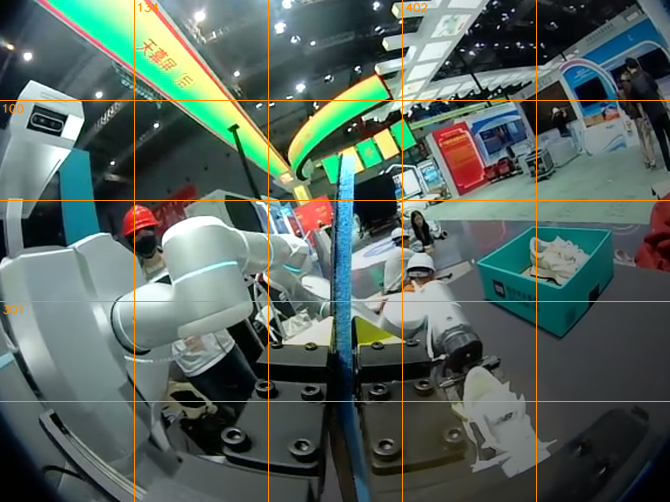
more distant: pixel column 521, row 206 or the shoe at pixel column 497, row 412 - Pixel column 521, row 206
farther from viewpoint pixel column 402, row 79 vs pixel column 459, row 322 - Pixel column 402, row 79
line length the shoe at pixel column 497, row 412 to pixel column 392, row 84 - 29.6 ft
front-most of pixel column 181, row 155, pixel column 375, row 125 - Pixel column 181, row 155
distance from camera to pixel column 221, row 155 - 22.6 ft
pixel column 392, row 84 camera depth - 22.7 ft
